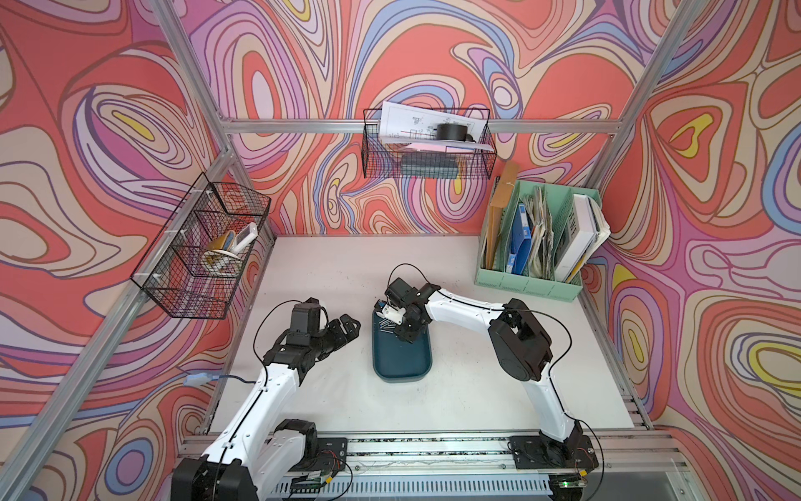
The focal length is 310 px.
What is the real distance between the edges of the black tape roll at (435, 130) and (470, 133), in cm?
9.6
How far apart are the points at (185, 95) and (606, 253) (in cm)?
130.9
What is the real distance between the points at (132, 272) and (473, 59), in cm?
92.9
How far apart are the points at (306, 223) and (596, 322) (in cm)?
111.4
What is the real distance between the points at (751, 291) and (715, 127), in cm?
34.9
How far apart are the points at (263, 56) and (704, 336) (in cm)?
125.0
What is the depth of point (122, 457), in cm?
60.4
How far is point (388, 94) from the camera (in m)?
0.87
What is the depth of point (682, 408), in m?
0.73
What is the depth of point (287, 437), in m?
0.62
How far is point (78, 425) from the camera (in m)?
0.52
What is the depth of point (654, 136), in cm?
81.7
